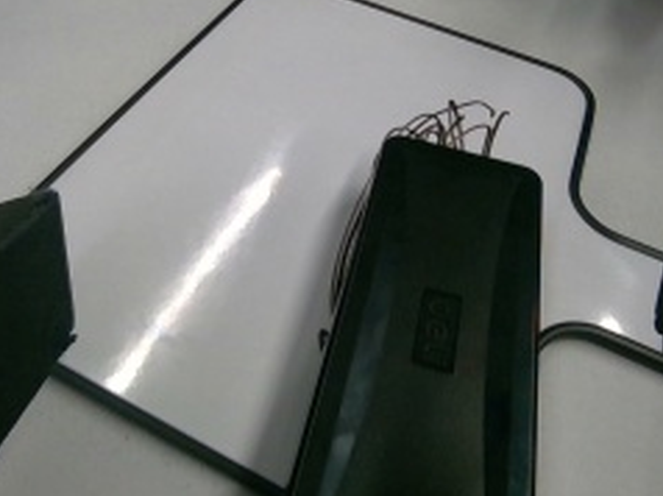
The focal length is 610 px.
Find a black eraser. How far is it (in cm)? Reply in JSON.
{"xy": [430, 327], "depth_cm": 14.5}
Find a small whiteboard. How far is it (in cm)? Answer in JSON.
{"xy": [277, 101], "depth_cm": 23.6}
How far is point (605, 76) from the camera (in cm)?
26.9
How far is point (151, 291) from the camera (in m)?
0.179
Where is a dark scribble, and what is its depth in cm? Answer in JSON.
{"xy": [452, 124], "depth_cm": 23.5}
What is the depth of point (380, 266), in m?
0.155
